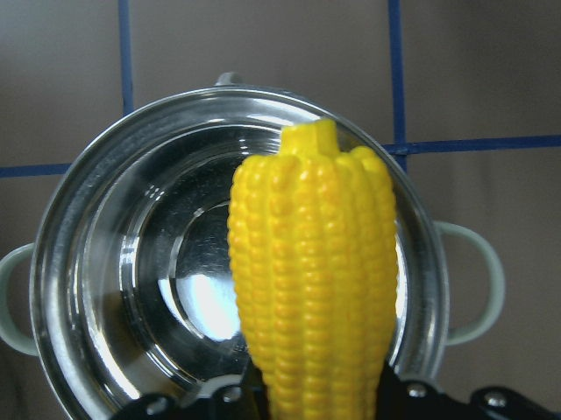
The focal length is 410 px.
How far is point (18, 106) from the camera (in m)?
0.38
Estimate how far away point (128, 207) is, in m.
0.28
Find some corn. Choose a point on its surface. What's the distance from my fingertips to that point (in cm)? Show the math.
Where the fingertips would meet: pixel (312, 357), depth: about 16.0 cm
Corn: pixel (310, 280), depth: about 11.4 cm
Forward = object depth - fingertip depth = 11.4 - 16.0 = -4.6 cm
Right of the fingertips: about -0.4 cm
Down from the fingertips: about -3.8 cm
Straight-line distance = sqrt(forward^2 + right^2 + down^2) = sqrt((-4.6)^2 + (-0.4)^2 + (-3.8)^2) = 6.0 cm
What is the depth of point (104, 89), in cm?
37.5
